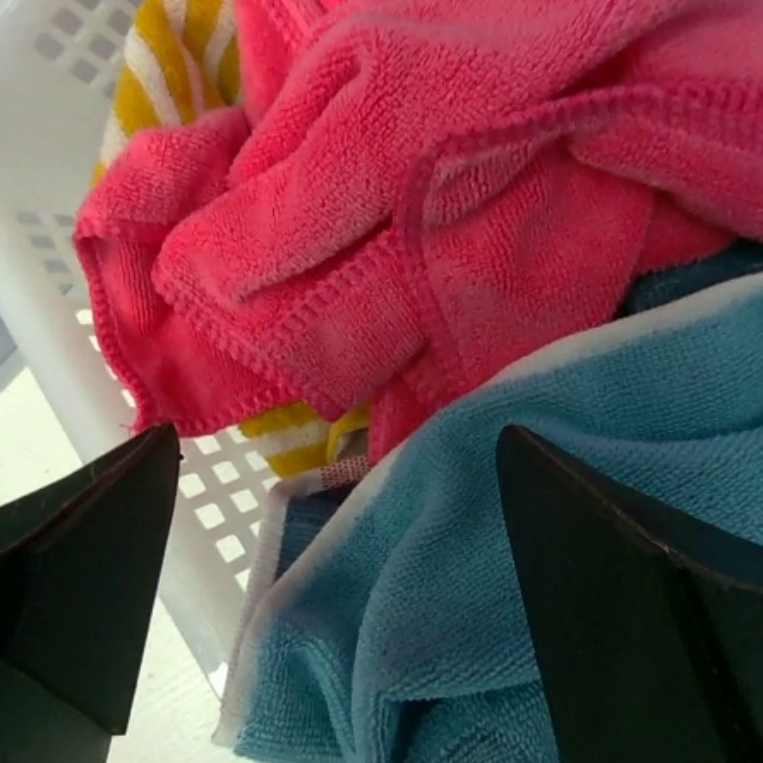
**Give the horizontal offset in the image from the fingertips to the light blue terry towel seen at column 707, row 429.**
7.9 cm right

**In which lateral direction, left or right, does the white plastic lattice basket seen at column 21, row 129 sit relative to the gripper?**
left

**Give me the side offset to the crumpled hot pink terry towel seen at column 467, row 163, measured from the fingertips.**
2.3 cm right

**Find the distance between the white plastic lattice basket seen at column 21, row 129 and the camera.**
21.4 cm

